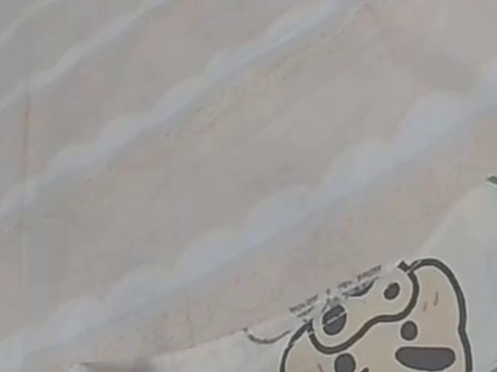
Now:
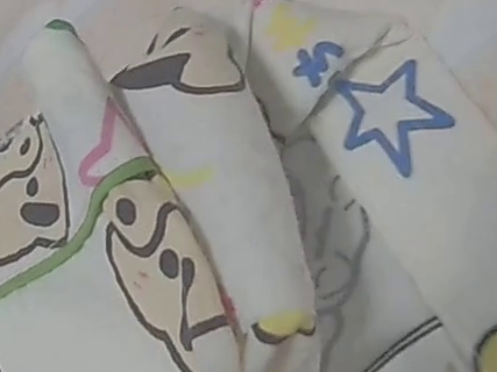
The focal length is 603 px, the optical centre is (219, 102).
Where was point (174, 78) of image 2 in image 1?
out of view
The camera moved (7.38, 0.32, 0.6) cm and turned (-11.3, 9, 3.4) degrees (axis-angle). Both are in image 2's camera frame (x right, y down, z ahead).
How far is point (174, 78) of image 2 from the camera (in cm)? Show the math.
In image 1: out of view, so can't triangulate
Depth ≈ 11.8 cm
